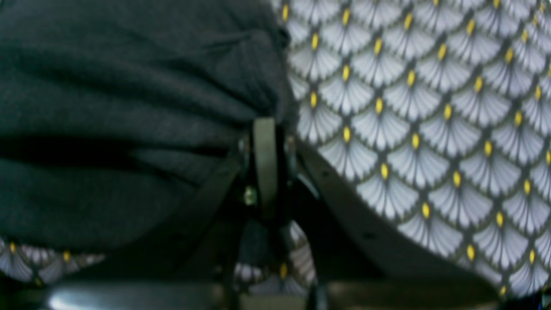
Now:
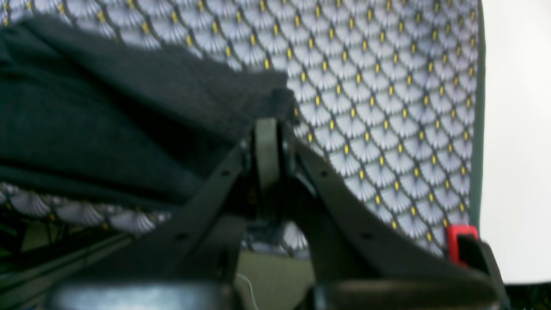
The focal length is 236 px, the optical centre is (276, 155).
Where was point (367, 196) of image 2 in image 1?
[434, 175]
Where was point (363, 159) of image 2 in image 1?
[413, 114]
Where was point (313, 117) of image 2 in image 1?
[314, 66]
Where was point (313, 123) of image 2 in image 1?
[316, 75]
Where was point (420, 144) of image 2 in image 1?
[512, 67]
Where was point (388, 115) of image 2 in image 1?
[441, 34]
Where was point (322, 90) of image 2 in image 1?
[320, 23]
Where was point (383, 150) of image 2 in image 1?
[446, 92]
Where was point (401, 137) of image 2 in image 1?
[474, 65]
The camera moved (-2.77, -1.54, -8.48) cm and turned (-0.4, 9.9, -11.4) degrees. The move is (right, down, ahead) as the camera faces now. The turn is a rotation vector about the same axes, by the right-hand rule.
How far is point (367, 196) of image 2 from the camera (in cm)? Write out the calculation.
Same point in image 1: (434, 175)
Lens distortion: small
Without the rotation = (434, 175) rotated by (0.4, -9.9, 11.4) degrees = (375, 196)
Shift in x = 375 − 367 = 8 px, too small to triangulate
Estimated depth ≈ 23.0 cm
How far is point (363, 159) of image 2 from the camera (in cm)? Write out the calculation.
Same point in image 1: (413, 114)
Lens distortion: small
Without the rotation = (413, 114) rotated by (0.4, -9.9, 11.4) degrees = (368, 138)
Shift in y = 138 − 159 = -21 px
Pixels from centre = 138 − 155 = -17 px
Depth = (focal length × move down − pixels from centre × move ahead) ÷ shift = (236 × (-1.54) − (-17) × (-8.48)) ÷ (-21) = (-363.44 − 144.16) ÷ (-21) = -507.6 ÷ (-21) = 24.2 cm
